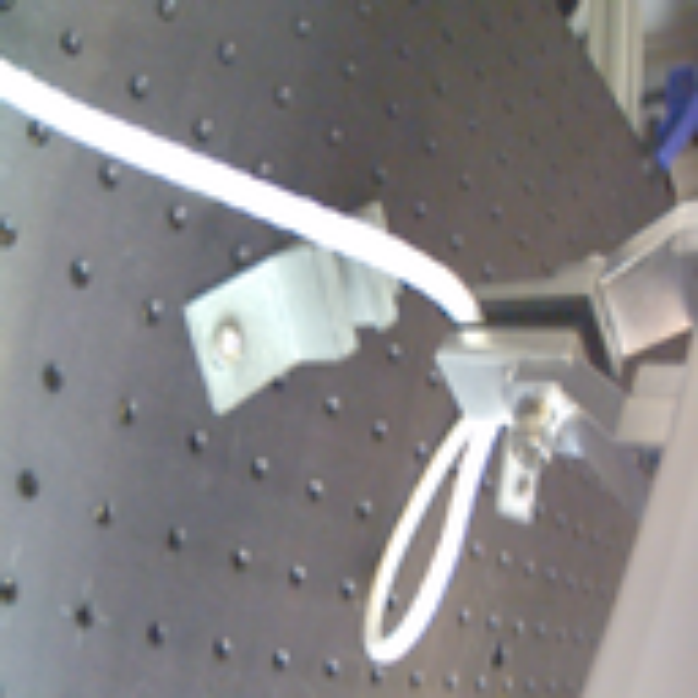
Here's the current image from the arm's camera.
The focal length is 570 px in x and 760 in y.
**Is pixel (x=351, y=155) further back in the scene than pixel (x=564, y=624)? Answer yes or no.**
no

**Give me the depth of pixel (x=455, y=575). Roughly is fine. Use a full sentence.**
Looking through the camera, pixel (x=455, y=575) is about 257 millimetres away.

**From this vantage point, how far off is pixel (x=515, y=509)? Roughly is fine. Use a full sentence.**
The camera is separated from pixel (x=515, y=509) by 283 millimetres.

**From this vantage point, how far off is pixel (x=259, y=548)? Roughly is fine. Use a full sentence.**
From where the picture was taken, pixel (x=259, y=548) is about 196 millimetres away.

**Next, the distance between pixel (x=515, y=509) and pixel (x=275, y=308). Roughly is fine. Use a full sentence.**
Measured point to point, pixel (x=515, y=509) and pixel (x=275, y=308) are 158 millimetres apart.

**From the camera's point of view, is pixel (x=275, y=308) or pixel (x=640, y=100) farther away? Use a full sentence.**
Between pixel (x=640, y=100) and pixel (x=275, y=308), the greater distance from the camera belongs to pixel (x=640, y=100).

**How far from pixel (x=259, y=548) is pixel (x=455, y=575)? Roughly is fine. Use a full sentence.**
The distance from pixel (x=455, y=575) to pixel (x=259, y=548) is 106 millimetres.

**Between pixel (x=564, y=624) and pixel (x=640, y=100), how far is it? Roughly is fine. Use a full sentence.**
Measured in 3D, the distance from pixel (x=640, y=100) to pixel (x=564, y=624) is 649 millimetres.

